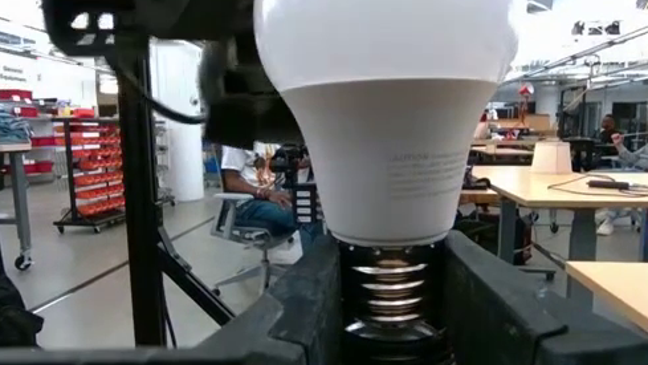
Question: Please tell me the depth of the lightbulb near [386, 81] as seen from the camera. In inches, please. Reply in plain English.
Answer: The camera is 3.1 inches from the lightbulb near [386, 81].

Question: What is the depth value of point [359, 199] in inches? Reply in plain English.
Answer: 3.6 inches or so.

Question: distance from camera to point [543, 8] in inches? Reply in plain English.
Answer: Roughly 169.2 inches from the viewpoint.

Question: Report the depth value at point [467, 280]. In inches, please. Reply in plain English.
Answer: Its depth is about 3.2 inches.

